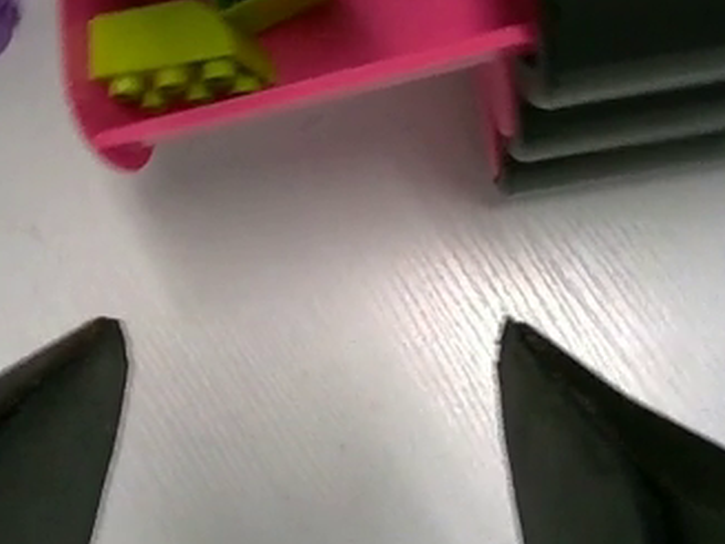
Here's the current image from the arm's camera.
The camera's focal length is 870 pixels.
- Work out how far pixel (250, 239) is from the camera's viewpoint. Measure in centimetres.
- Maybe 38.1 centimetres.
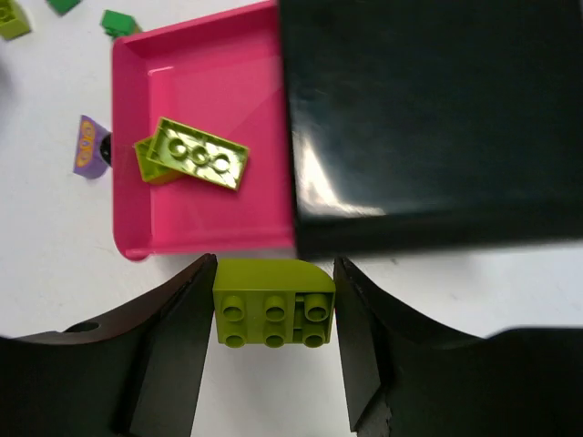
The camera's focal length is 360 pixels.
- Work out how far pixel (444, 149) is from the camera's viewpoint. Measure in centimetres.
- Maybe 21.0 centimetres.
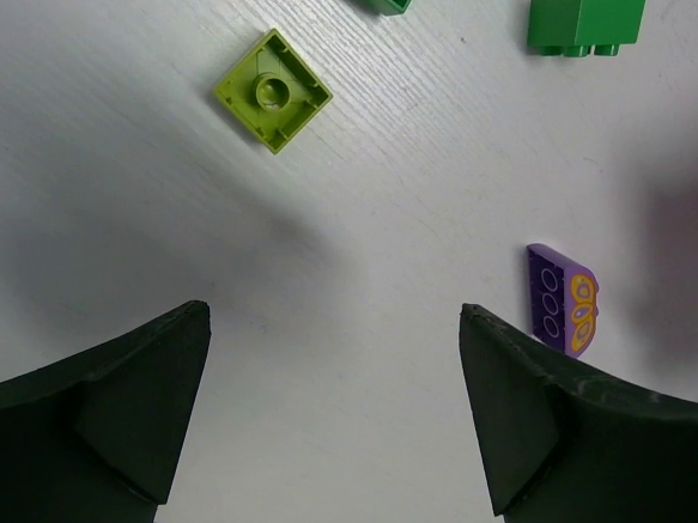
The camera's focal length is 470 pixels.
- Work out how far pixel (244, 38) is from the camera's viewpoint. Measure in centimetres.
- Maybe 18.0 centimetres.
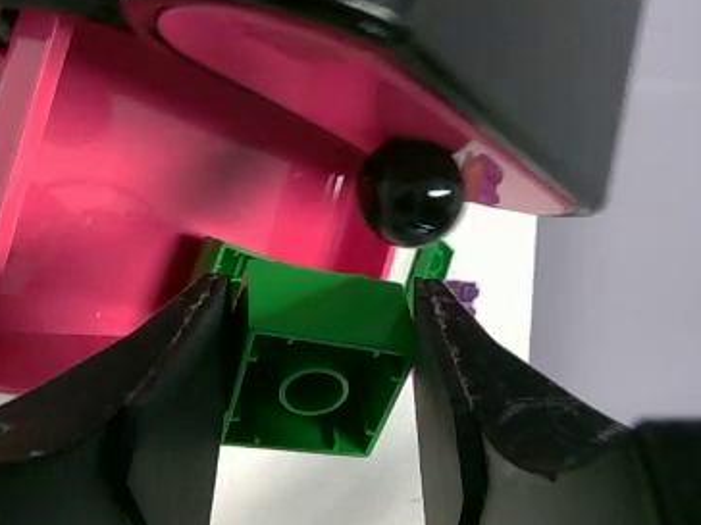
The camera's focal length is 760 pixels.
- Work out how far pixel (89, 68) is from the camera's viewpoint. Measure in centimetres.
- Maybe 19.9 centimetres.
